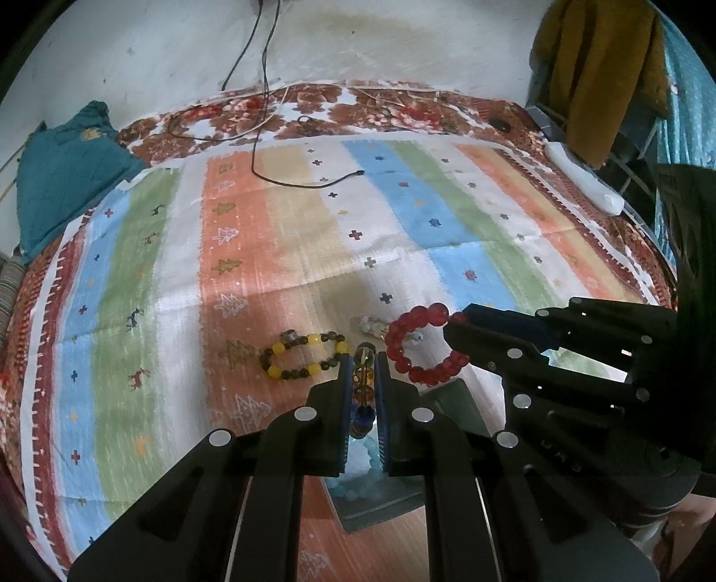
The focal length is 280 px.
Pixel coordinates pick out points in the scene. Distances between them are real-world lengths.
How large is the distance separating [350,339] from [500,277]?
0.857 ft

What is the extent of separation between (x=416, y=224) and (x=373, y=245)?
0.306 feet

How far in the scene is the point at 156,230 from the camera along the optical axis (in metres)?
0.36

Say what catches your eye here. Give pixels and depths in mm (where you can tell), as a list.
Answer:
- red bead bracelet (413, 353)
- striped mat (277, 251): 367 mm
- teal cloth (66, 166)
- black cable (289, 185)
- white power strip (581, 179): 711 mm
- yellow-and-black bracelet (304, 353)

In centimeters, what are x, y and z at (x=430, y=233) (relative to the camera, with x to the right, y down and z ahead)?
(10.9, -9.9, 42.5)

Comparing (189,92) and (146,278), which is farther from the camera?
(189,92)

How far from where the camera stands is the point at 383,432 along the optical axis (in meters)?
0.07

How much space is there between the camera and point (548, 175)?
0.74 m

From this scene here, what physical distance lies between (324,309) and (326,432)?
0.842 ft

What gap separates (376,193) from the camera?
0.47 meters

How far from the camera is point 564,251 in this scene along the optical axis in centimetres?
48.1

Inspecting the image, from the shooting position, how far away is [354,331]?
315mm

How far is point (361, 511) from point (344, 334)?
0.20 metres

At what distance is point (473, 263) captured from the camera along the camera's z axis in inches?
15.86

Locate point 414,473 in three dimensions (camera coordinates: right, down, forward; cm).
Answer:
(1.4, 5.0, 6.5)

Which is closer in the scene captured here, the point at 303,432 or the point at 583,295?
the point at 303,432

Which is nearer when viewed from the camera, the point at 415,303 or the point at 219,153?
the point at 415,303

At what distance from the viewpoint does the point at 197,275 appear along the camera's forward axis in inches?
12.69
